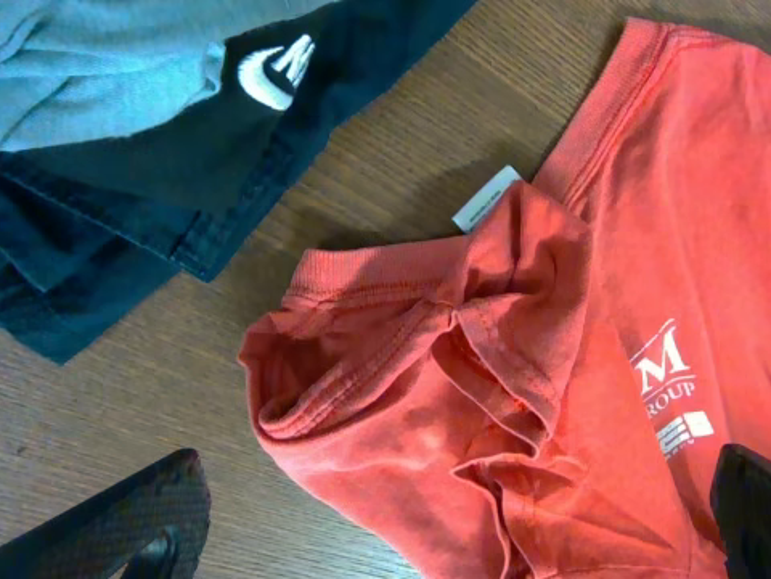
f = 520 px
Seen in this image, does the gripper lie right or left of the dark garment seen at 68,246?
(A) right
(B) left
(A) right
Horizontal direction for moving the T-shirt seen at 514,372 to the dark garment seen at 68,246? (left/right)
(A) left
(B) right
(A) left
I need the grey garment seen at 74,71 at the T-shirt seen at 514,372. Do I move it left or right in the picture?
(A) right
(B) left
(A) right
